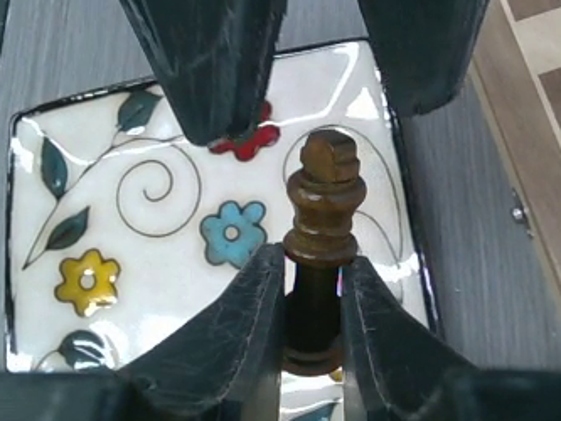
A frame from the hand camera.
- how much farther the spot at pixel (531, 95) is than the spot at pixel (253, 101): 0.208 m
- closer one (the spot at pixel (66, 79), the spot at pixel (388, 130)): The spot at pixel (388, 130)
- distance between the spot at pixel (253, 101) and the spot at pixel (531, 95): 0.246 m
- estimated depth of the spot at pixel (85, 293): 0.347 m
